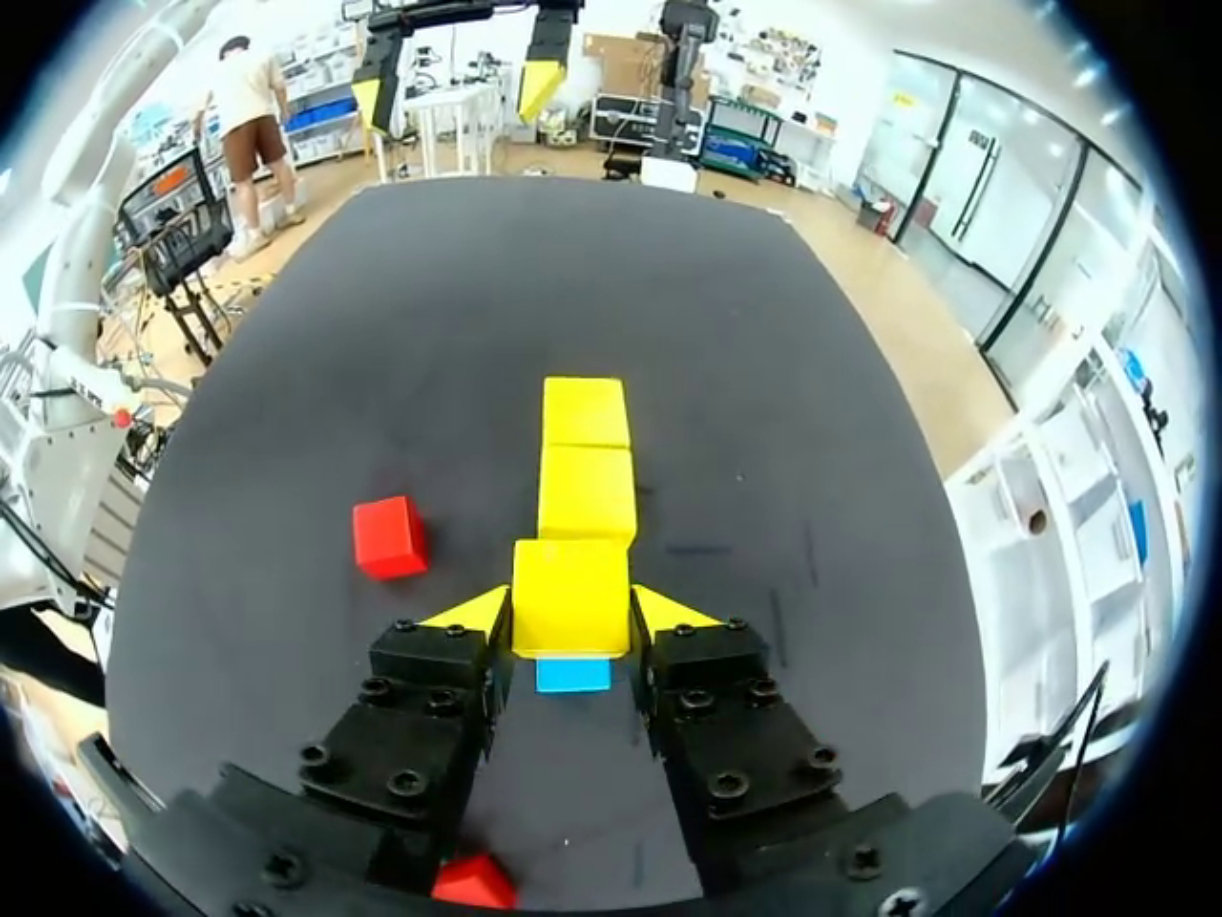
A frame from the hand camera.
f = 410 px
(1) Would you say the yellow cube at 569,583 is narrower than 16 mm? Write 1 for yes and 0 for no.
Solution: 0
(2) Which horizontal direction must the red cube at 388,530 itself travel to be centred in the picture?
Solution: right
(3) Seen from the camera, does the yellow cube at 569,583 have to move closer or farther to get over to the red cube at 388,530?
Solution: farther
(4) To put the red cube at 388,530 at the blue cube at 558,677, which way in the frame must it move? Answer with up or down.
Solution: down
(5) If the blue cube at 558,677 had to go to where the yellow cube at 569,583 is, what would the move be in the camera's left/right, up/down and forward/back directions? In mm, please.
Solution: right by 7 mm, up by 57 mm, back by 41 mm
